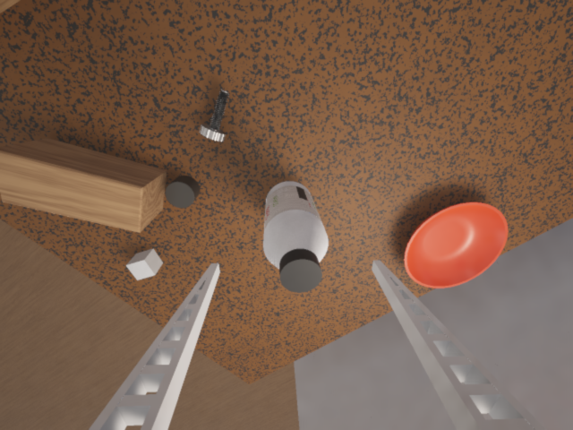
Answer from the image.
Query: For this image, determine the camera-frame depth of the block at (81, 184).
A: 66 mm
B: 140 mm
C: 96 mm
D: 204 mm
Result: D
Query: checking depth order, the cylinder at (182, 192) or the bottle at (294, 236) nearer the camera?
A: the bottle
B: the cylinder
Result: A
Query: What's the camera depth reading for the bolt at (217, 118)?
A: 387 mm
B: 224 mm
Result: B
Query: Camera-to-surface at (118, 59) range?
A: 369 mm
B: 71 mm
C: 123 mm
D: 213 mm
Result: D
